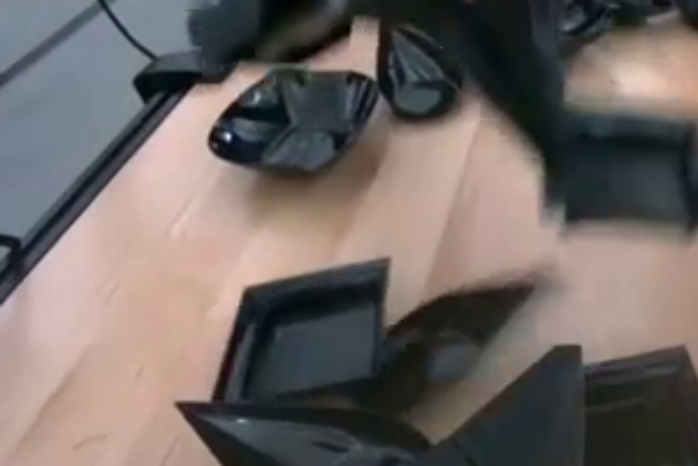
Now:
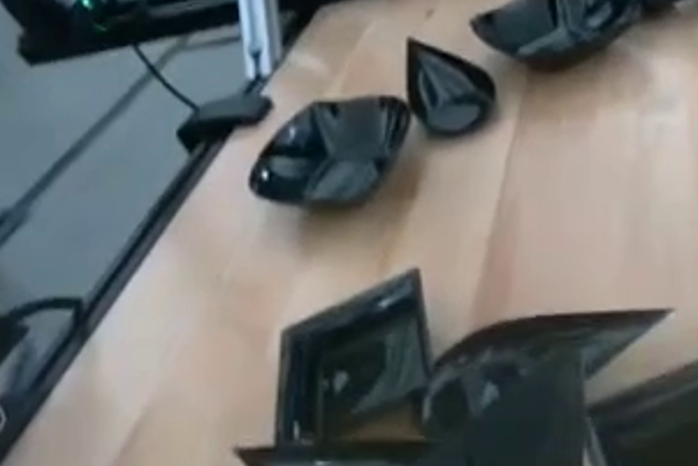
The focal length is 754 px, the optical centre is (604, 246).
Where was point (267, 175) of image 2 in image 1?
[230, 136]
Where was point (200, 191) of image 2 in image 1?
[153, 141]
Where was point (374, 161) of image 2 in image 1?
[337, 134]
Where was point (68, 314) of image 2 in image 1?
[4, 251]
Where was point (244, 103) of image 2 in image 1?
[208, 60]
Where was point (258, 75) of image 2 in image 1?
hidden
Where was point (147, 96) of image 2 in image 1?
[89, 28]
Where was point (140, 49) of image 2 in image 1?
out of view
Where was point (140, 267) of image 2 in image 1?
[85, 212]
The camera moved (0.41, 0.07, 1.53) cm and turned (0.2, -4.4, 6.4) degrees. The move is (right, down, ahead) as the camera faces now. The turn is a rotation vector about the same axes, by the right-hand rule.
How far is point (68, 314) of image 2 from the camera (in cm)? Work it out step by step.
Match in image 1: (4, 251)
Lens distortion: too large to triangulate
Depth ~ 36.8 cm
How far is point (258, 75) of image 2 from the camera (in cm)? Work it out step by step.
Match in image 1: hidden, so can't triangulate
Depth ~ 53.4 cm
